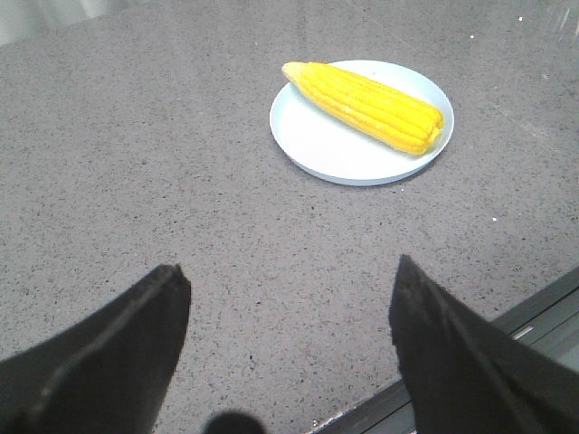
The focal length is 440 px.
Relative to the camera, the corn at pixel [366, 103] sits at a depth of 424 mm.
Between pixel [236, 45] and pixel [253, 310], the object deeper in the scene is pixel [236, 45].
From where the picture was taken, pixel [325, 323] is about 330 mm away.
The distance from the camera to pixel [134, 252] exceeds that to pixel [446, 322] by 295 mm.
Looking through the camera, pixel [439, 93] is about 463 mm away.
